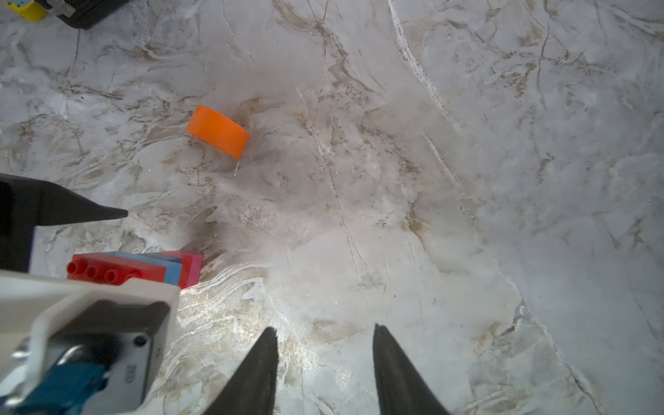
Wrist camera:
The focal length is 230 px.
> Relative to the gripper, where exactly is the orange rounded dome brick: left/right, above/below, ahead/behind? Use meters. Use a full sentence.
The move that takes the tool tip to the orange rounded dome brick, in its own frame, is 0.124 m to the left, 0.046 m up and 0.194 m forward.
